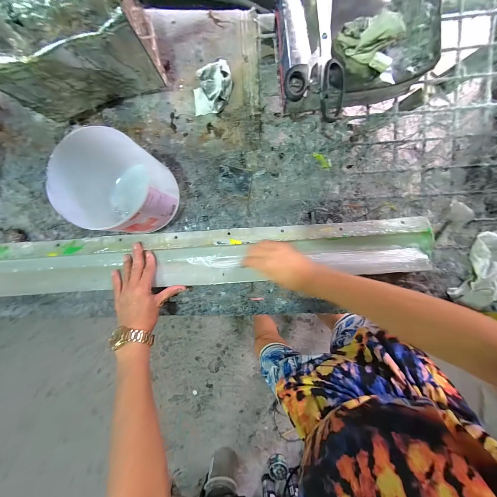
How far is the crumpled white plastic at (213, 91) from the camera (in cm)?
42.5
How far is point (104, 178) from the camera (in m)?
0.317
